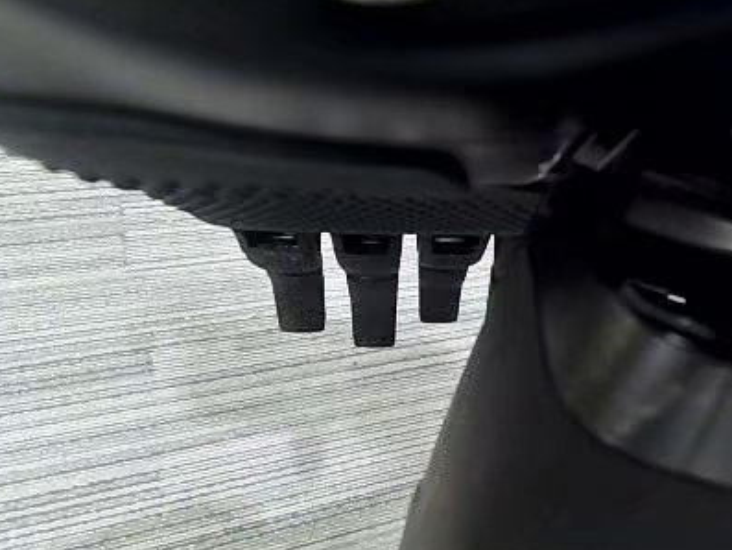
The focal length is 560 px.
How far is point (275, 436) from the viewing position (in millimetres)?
501

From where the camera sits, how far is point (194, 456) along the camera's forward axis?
49.1cm

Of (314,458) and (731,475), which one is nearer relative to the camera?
(731,475)

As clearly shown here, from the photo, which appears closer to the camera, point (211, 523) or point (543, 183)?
point (543, 183)

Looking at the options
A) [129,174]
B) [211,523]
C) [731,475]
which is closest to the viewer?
[731,475]

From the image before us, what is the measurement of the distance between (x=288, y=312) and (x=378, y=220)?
0.086 metres

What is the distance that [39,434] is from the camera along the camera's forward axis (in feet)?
1.608

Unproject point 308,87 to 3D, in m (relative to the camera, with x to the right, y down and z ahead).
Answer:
(-0.006, -0.020, 0.063)

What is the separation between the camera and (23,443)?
1.598 ft

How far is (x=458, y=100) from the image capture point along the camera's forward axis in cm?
6.2

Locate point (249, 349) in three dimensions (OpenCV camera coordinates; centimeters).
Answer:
(-10.4, 6.9, 52.7)

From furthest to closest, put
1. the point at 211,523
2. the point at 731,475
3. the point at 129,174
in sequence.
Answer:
the point at 211,523 → the point at 129,174 → the point at 731,475

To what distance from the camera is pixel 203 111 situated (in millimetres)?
67

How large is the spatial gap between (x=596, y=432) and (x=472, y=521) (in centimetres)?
2.9

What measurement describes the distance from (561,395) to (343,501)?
0.462 m

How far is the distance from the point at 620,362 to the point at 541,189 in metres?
0.025

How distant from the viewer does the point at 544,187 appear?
0.072 meters

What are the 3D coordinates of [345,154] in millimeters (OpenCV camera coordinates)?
(-2, -15, 70)

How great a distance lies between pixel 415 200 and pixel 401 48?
24 millimetres

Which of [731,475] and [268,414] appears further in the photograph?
[268,414]

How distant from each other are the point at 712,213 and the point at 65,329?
1.799ft

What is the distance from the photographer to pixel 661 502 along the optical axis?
2.41 inches

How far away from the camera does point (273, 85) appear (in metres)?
0.063
